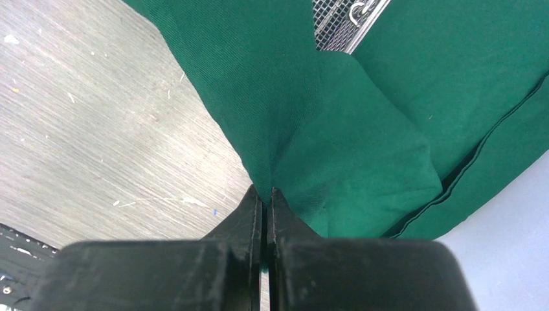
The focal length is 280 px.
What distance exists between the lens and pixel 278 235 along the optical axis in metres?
0.081

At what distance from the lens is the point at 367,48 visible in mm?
295

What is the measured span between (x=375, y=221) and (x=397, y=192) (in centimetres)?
4.8

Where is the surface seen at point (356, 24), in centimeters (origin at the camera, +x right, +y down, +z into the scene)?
(7.0, -11.0, 22.8)

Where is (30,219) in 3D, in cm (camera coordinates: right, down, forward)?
(-27.7, 7.0, 31.8)

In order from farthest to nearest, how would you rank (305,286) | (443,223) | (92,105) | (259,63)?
1. (443,223)
2. (92,105)
3. (259,63)
4. (305,286)

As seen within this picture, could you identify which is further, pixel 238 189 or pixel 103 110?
pixel 238 189

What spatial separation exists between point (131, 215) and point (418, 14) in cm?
39.1

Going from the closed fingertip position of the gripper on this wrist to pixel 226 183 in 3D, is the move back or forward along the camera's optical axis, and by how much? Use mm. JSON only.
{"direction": "forward", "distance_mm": 185}

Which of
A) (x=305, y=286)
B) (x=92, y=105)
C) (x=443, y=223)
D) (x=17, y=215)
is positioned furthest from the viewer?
(x=443, y=223)

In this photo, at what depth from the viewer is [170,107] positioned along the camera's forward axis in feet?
0.962

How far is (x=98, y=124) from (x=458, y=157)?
0.432m

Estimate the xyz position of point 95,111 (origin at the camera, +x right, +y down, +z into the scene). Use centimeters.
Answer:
(-18.0, -4.8, 28.5)

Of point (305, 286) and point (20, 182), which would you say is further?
point (20, 182)

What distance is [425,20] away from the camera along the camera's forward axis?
29.3 centimetres

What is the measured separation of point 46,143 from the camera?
0.290m

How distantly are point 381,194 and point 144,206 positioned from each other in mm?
291

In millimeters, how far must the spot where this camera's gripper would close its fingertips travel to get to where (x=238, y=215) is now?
51

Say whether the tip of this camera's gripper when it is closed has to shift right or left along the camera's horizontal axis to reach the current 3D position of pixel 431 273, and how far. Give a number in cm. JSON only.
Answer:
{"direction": "right", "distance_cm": 2.1}

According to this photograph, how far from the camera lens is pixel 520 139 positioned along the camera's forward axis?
1.186 ft

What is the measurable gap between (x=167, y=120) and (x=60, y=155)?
120 millimetres

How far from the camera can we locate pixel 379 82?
31.1 centimetres

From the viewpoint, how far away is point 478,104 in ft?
1.109

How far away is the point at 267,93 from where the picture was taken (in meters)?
0.137

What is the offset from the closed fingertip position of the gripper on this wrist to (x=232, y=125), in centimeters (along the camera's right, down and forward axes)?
(-1.5, -3.4, -1.9)

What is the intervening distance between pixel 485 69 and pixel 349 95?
19.0 cm
